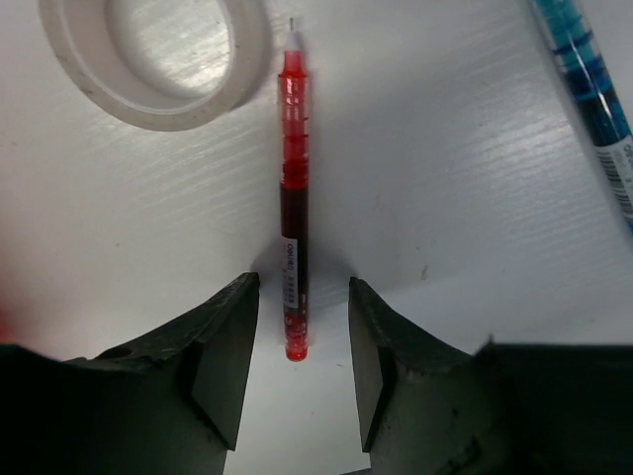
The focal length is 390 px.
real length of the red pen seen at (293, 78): 12.5 centimeters
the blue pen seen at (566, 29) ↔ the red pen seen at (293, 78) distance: 7.4 centimeters
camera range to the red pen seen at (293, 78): 11.1 centimeters
